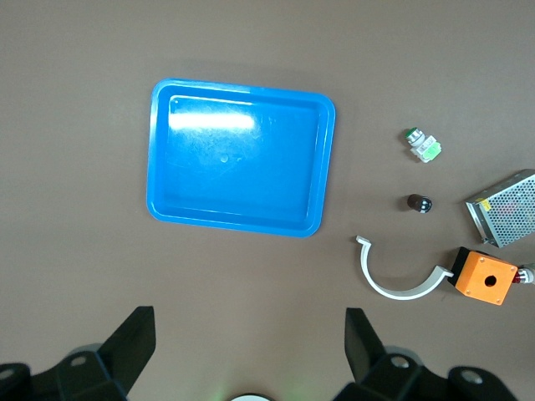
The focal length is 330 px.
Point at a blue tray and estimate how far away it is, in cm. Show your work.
Position in the image: (240, 154)
Endpoints: (149, 147), (327, 167)
Size in pixels = sqrt((327 - 149)^2 + (167 - 147)^2) = 179 px
True size ≈ 33.0 cm
Distance from the camera = focal length * true size / size in pixels = 330 * 33.0 / 179 = 60.8 cm
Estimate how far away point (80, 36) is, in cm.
59.4
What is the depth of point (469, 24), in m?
0.567
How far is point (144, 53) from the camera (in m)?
0.596
